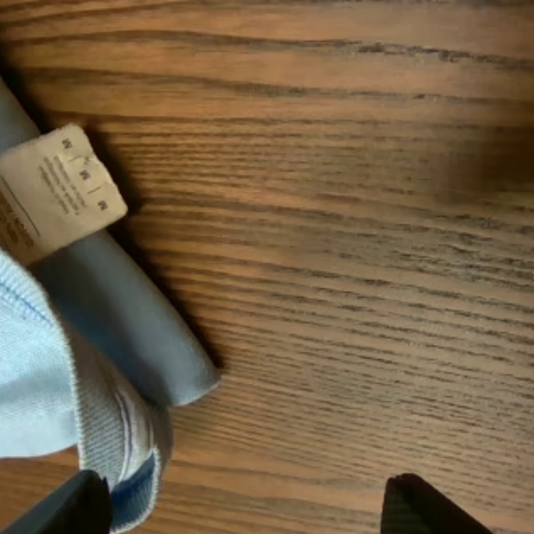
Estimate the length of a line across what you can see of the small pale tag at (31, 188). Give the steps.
Physical span ~ 2.6 cm
Opposite edges: (13, 149), (60, 246)
Span in the image = sqrt((60 - 13)**2 + (246 - 149)**2) = 108 px
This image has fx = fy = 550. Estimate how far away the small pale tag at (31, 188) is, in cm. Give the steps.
Distance from the camera = focal length * physical span / span in the image = 550 * 2.6 / 108 = 13.2 cm
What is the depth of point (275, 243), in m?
0.144
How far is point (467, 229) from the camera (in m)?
0.123
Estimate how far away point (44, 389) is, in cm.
16.1
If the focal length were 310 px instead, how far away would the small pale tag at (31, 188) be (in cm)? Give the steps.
Distance from the camera = focal length * physical span / span in the image = 310 * 2.6 / 108 = 7.5 cm
